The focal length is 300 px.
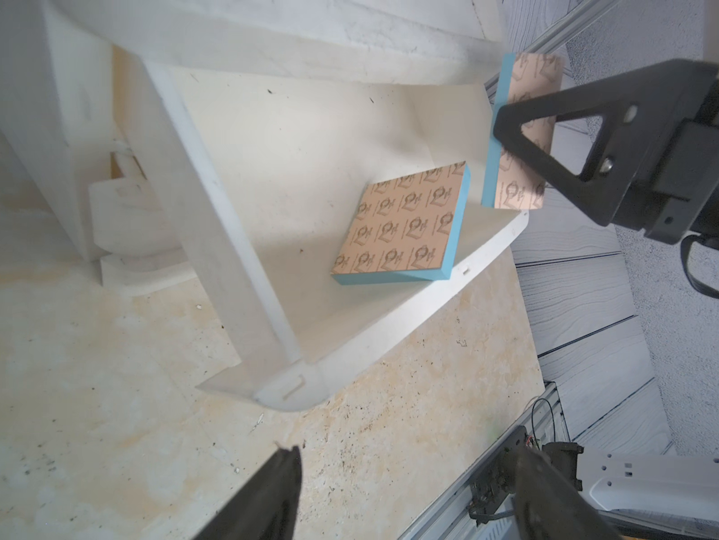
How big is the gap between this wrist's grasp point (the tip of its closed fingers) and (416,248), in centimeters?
10.2

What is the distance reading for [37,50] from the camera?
0.343 ft

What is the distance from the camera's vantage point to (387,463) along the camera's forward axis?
0.371 metres

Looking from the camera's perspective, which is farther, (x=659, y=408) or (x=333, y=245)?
(x=659, y=408)

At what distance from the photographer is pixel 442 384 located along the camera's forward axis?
46.1 cm

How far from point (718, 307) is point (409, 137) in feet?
2.175

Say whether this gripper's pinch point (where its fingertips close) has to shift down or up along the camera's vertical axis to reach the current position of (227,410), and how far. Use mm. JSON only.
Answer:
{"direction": "down", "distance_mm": 65}

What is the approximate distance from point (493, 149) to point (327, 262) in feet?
0.389

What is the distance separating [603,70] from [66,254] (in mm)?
883

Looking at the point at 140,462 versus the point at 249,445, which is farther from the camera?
the point at 249,445

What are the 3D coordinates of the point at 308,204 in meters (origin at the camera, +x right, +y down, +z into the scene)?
(-0.031, -0.038, 0.199)

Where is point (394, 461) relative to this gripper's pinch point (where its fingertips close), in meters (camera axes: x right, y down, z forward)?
(0.035, 0.177, 0.286)

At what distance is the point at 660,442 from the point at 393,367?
0.636m

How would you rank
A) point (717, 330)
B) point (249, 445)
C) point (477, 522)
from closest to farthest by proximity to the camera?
point (249, 445), point (477, 522), point (717, 330)

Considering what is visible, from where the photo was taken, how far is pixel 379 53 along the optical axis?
0.131 m

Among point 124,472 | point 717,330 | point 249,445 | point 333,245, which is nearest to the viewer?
point 333,245

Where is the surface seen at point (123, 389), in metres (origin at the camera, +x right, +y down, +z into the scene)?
(-0.179, 0.087, 0.253)

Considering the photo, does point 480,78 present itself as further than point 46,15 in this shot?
Yes

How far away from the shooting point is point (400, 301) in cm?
14.2

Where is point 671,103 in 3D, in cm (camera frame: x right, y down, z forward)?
(12.0, -6.0, 10.5)

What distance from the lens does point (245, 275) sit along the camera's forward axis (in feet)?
0.350

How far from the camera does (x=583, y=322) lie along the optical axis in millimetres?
638

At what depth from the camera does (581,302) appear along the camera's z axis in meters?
0.638

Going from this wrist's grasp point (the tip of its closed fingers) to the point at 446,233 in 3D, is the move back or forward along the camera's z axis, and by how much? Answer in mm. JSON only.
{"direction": "forward", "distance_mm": 67}

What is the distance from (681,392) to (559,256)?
0.342 meters

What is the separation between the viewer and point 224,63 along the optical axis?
0.345ft

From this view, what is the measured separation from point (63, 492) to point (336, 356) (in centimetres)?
24.4
